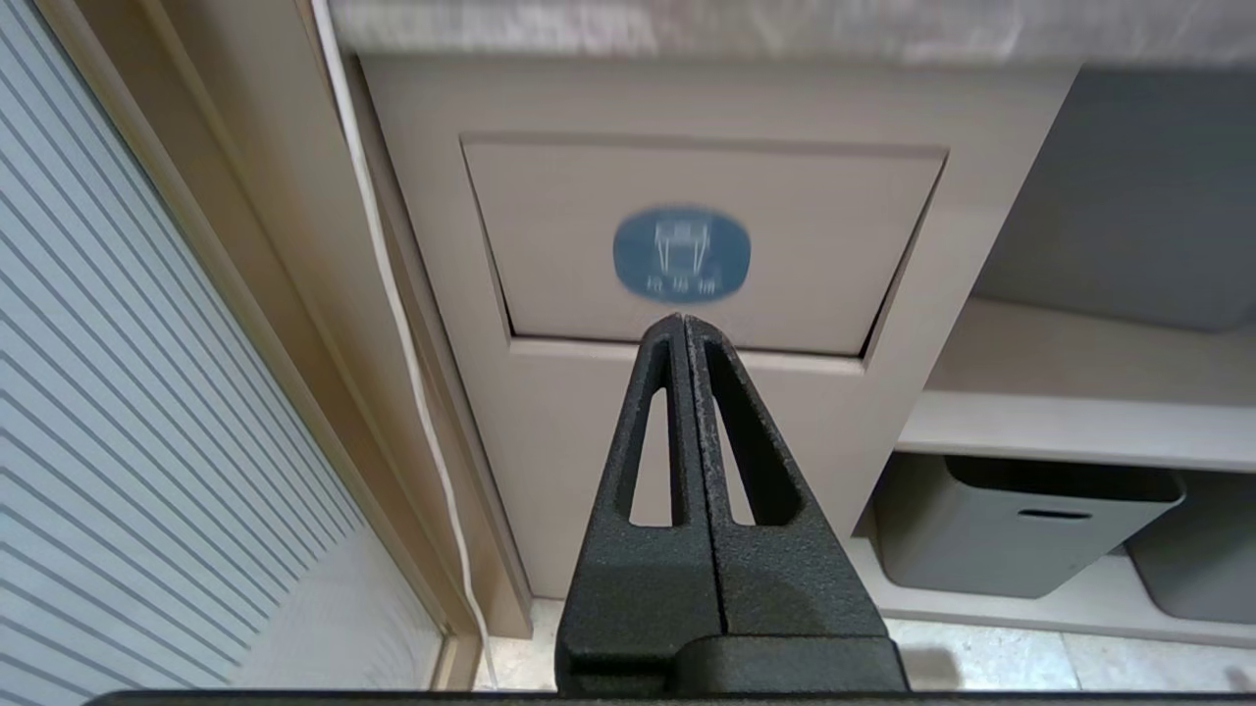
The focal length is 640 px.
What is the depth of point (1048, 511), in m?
0.731
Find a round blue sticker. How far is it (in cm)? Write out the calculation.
Pixel: (682, 246)
Endpoints: (613, 255), (749, 255)
Apparent span = 749 - 613 = 136 px
Physical span: about 10.0 cm
Distance from the camera = focal length * physical span / apparent span = 640 * 10.0 / 136 = 47.1 cm
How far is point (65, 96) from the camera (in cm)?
28.6
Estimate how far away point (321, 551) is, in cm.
52.5
